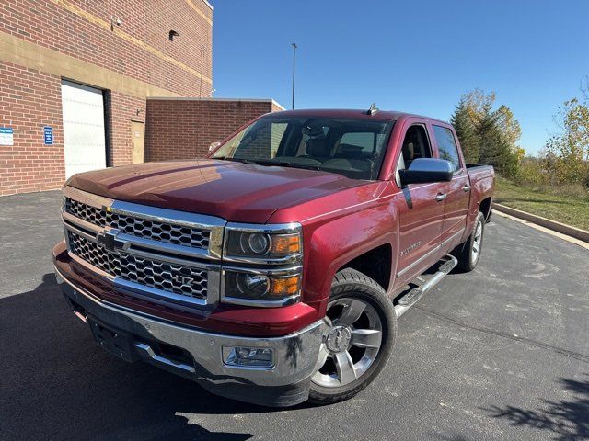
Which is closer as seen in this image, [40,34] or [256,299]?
[256,299]

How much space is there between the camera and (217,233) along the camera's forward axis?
1955 mm

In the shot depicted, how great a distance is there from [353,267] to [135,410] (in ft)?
5.48

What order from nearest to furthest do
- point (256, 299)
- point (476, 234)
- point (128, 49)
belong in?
point (256, 299), point (476, 234), point (128, 49)

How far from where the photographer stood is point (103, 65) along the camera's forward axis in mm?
12172

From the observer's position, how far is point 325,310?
7.32 ft

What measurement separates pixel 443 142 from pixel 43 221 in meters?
6.81

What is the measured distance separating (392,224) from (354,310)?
2.23 ft

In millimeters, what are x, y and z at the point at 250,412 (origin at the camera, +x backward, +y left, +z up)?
(-2568, 275, -1211)

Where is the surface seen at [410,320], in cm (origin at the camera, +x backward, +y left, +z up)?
(-411, -117, -100)

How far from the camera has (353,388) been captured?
2668 millimetres

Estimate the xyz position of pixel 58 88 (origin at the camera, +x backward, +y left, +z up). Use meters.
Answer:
(-10.52, 6.07, 3.40)

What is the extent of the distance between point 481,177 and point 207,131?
34.6 feet

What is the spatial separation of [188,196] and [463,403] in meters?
2.29

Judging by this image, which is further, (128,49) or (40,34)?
(128,49)

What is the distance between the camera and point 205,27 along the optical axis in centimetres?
1945

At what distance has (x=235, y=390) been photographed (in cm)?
211

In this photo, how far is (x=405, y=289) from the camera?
181 inches

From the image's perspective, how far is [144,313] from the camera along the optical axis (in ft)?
6.94

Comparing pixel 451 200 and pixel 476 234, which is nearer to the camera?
pixel 451 200

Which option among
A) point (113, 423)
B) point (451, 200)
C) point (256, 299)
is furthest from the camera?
point (451, 200)

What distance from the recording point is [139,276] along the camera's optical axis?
222 centimetres

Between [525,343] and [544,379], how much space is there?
2.22ft
